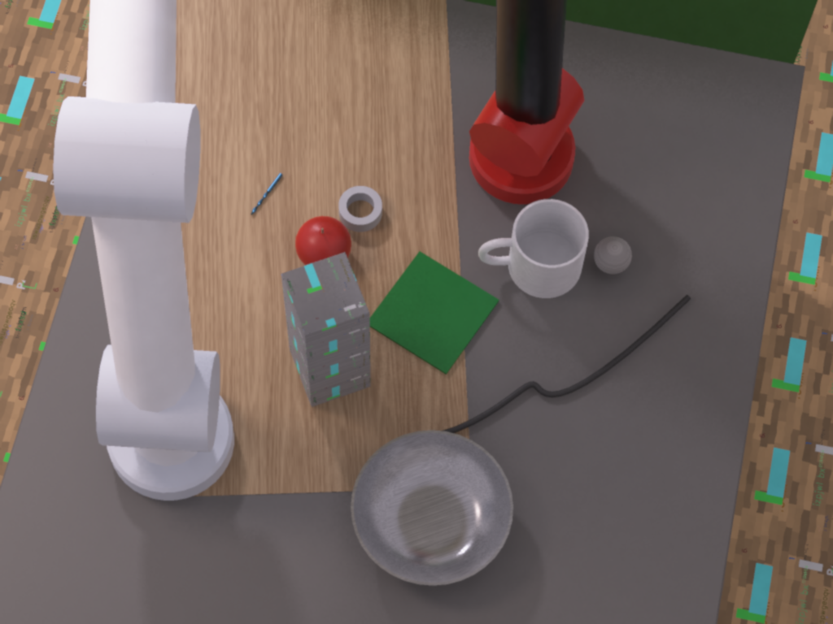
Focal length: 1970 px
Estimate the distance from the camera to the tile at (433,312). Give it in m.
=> 2.2
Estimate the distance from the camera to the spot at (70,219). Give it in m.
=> 3.2
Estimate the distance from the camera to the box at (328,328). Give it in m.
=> 2.0
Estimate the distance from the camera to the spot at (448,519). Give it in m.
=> 2.1
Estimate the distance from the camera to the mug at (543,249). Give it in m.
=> 2.3
